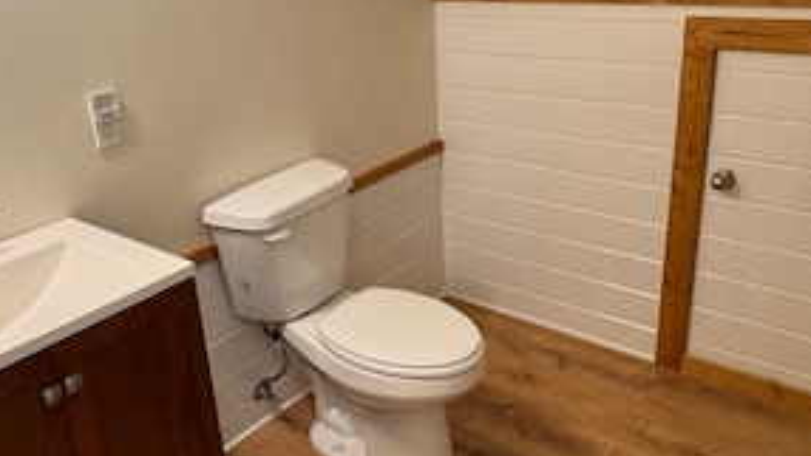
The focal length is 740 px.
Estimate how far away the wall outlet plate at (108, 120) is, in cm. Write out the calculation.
Opposite edges: (100, 88), (113, 150)
Actual size ≈ 13.7 cm
Apparent size = √((113 - 100)² + (150 - 88)²) = 63 px
Depth = focal length × actual size / apparent size = 740 × 13.7 / 63 = 160.9 cm
